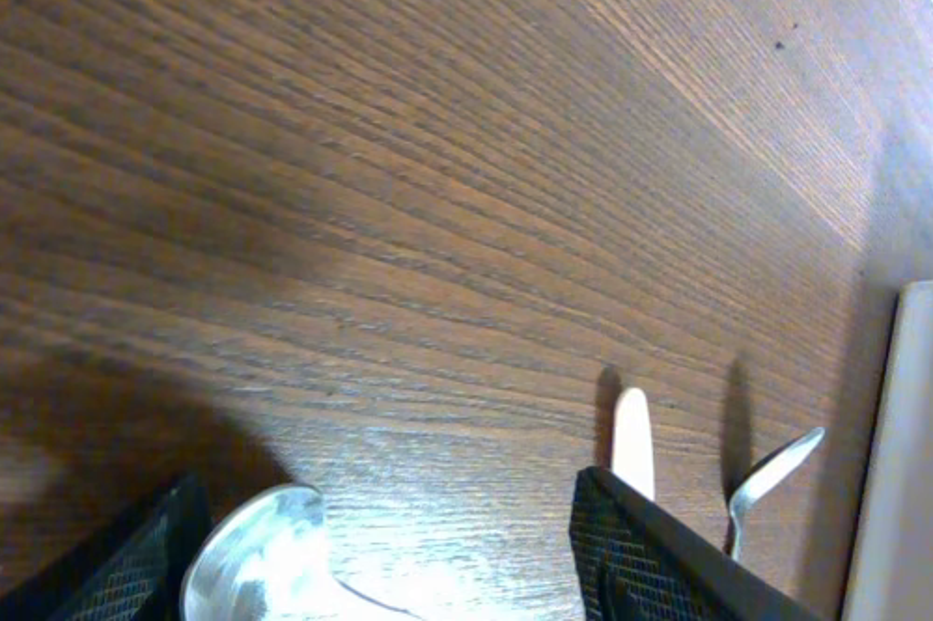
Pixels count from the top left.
- the metal spoon at [779, 463] lateral side relative to the gripper: right
- remaining stroke from the gripper tips to the metal spoon at [779, 463]: 9.3 cm
